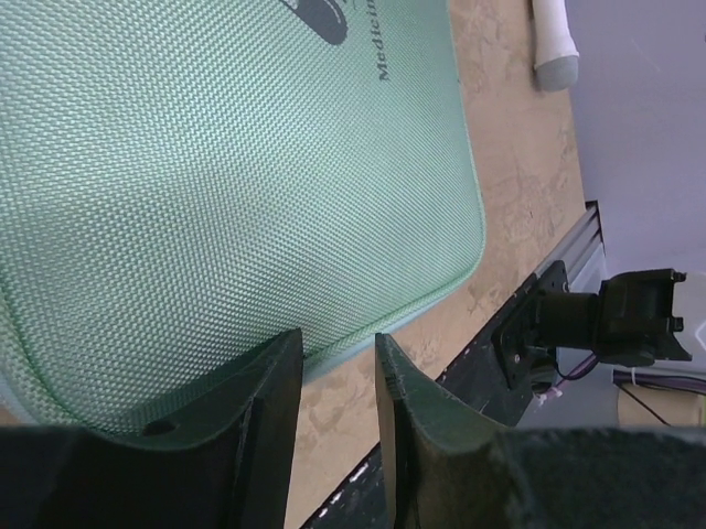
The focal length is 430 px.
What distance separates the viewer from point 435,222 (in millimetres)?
193

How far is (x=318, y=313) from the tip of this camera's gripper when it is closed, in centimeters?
1.1

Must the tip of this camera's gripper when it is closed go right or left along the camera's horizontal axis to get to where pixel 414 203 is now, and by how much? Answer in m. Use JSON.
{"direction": "right", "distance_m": 0.031}

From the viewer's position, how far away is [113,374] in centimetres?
10.6

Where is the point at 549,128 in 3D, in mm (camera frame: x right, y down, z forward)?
(250, -184, 562)

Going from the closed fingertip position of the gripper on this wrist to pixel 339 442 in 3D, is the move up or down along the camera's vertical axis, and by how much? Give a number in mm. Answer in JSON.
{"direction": "down", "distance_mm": 92}

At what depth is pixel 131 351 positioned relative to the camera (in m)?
0.108

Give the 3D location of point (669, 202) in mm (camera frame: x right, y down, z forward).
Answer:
(451, -96, 620)

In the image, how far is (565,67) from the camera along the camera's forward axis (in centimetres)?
49.6

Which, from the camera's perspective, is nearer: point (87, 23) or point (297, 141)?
point (87, 23)

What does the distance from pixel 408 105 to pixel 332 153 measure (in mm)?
52

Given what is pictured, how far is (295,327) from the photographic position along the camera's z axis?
14.4cm

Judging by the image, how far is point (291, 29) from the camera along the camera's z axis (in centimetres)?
14.6

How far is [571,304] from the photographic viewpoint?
1.500ft

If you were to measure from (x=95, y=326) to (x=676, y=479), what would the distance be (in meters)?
0.113

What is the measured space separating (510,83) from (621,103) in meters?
0.233

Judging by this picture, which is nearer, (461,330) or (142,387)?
(142,387)

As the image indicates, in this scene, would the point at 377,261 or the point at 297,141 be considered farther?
the point at 377,261

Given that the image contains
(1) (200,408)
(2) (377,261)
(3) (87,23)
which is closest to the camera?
(1) (200,408)

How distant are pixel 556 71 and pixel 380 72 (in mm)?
425

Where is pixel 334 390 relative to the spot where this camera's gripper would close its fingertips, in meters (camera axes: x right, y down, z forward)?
(-0.009, 0.057, 0.136)

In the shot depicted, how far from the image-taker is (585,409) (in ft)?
2.043

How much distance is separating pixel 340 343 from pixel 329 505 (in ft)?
0.574

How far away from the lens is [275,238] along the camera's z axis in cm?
13.8

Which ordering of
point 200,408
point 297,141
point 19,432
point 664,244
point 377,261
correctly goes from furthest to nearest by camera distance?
point 664,244 > point 377,261 > point 297,141 > point 200,408 > point 19,432

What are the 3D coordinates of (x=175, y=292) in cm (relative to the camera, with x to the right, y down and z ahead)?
(-5.0, 0.7, 11.6)

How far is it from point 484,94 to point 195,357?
41.2 cm
